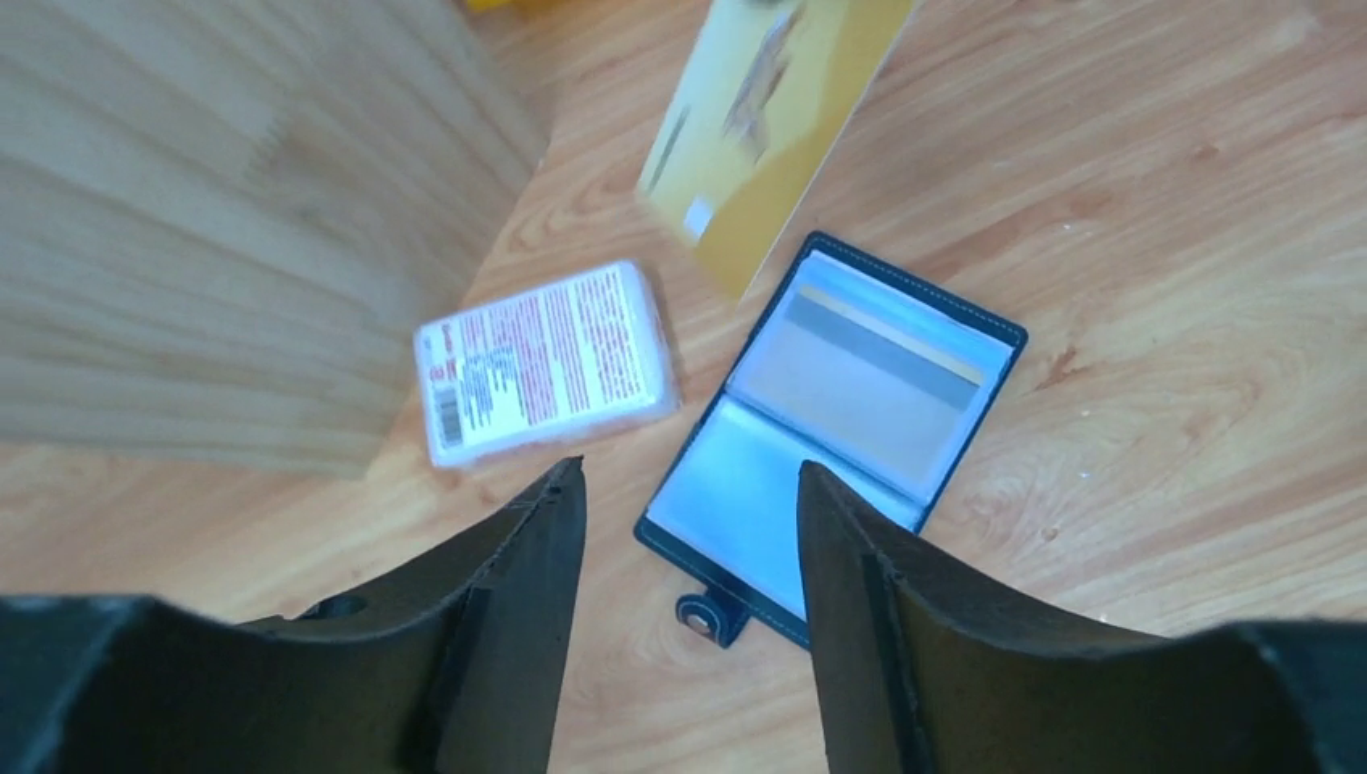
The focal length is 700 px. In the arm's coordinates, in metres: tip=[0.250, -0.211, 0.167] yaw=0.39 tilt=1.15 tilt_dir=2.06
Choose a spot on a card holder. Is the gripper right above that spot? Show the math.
Card holder: pixel (876, 362)
Where the gripper would land: (764, 522)
Gap right in the image ~ 0.048 m
Gap up in the image ~ 0.066 m
Image right, in the arm's axes = (cos(yaw), sin(yaw)) = (cos(0.39), sin(0.39)) = (0.925, 0.380)
Image up, in the arm's axes = (-sin(yaw), cos(yaw)) = (-0.380, 0.925)
Move = gap right * image right + gap up * image up = 0.048 * (0.925, 0.380) + 0.066 * (-0.380, 0.925) = (0.019, 0.079) m
Goal = tip + move = (0.250, -0.211) + (0.019, 0.079) = (0.269, -0.132) m
Distance to move = sqrt(0.019**2 + 0.079**2) = 0.081 m
Lined up (within 0.02 m)? 0.081 >= 0.02, so no
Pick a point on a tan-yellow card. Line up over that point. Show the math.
Tan-yellow card: pixel (790, 55)
Where the gripper would land: (764, 522)
Gap right in the image ~ 0.024 m
Gap up in the image ~ 0.096 m
Image right, in the arm's axes = (cos(yaw), sin(yaw)) = (cos(0.39), sin(0.39)) = (0.925, 0.380)
Image up, in the arm's axes = (-sin(yaw), cos(yaw)) = (-0.380, 0.925)
Move = gap right * image right + gap up * image up = 0.024 * (0.925, 0.380) + 0.096 * (-0.380, 0.925) = (-0.014, 0.098) m
Goal = tip + move = (0.250, -0.211) + (-0.014, 0.098) = (0.236, -0.113) m
Distance to move = sqrt((-0.014)**2 + 0.098**2) = 0.099 m
Lined up before the move (within 0.02 m)? 0.099 >= 0.02, so no
